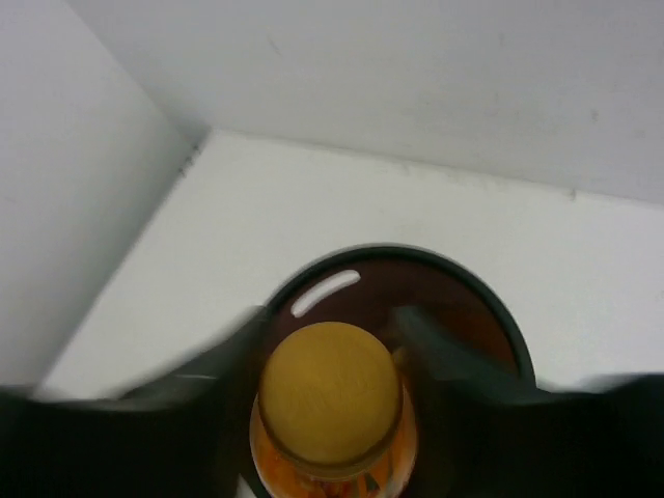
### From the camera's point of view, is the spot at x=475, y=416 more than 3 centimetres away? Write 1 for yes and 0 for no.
1

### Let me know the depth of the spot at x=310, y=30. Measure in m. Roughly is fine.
approximately 0.49 metres

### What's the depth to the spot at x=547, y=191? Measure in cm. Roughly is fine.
approximately 54 centimetres

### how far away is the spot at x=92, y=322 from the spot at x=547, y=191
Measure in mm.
approximately 723 millimetres

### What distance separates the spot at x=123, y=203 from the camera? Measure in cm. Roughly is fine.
approximately 81 centimetres

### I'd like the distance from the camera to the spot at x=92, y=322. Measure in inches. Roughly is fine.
approximately 26 inches

